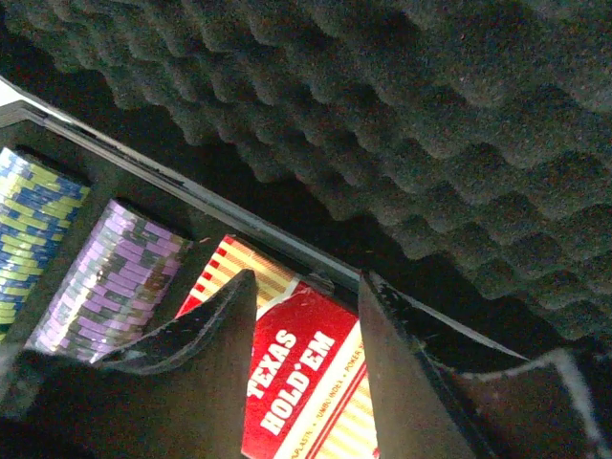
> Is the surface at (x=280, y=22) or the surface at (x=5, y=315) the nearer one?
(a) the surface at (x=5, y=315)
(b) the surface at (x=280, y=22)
b
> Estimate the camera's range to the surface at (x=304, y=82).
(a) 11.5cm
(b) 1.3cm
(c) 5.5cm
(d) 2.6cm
a
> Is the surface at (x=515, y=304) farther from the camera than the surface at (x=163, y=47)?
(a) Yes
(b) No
a
